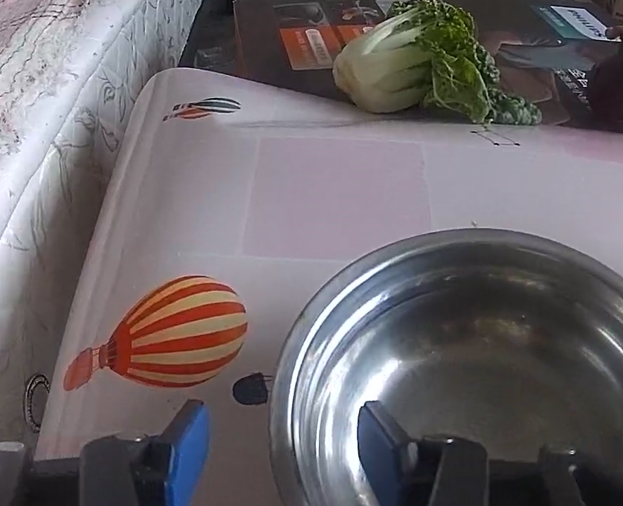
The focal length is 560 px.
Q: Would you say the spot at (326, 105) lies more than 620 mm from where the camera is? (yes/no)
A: No.
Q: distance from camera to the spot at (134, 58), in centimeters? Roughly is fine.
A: That's 60 cm.
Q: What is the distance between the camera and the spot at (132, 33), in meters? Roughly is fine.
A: 0.58 m or so.
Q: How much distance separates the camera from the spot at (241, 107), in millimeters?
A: Close to 392 mm.
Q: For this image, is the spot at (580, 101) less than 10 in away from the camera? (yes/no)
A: No.
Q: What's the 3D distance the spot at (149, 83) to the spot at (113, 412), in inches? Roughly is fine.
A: That's roughly 13 in.
